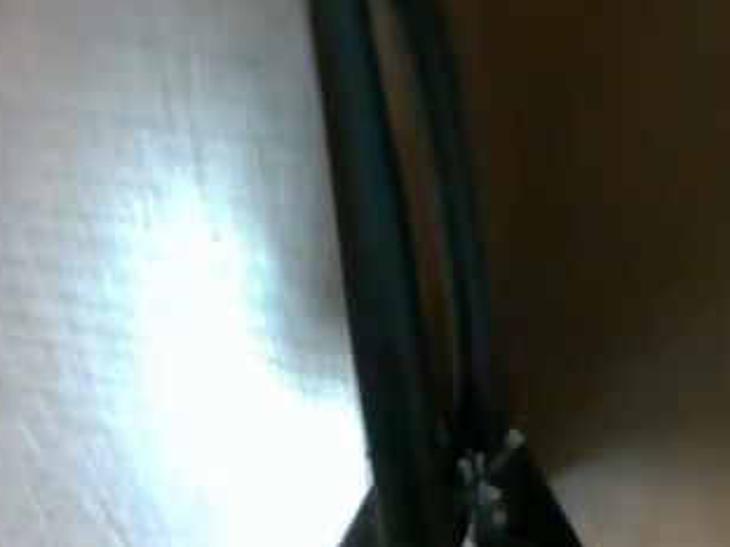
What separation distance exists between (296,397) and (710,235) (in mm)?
52

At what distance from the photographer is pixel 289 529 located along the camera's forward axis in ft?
0.346

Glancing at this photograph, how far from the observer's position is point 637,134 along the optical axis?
7.6 centimetres

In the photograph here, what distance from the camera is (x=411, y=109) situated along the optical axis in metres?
0.078

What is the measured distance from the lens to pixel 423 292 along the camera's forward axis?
87mm

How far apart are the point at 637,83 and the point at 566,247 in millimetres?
19

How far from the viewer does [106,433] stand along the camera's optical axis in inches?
4.02

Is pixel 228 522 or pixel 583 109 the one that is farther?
pixel 228 522

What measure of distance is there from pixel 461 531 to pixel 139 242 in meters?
0.053

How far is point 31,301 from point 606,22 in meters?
0.072

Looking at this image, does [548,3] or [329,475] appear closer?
[548,3]

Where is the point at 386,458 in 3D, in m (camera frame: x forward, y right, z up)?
(0.097, 0.003, -0.023)

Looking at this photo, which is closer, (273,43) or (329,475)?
(273,43)

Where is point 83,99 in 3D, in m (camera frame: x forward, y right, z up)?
(0.083, -0.029, 0.018)

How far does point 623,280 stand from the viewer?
0.083 m

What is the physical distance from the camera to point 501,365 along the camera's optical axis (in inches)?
3.54

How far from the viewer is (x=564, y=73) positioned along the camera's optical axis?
0.244 ft

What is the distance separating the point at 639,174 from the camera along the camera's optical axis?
78mm

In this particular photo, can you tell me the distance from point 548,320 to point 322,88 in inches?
1.43

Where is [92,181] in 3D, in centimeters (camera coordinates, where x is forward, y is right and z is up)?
(8.7, -3.0, 1.0)

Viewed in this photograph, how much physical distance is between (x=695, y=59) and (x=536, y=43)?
0.016 metres
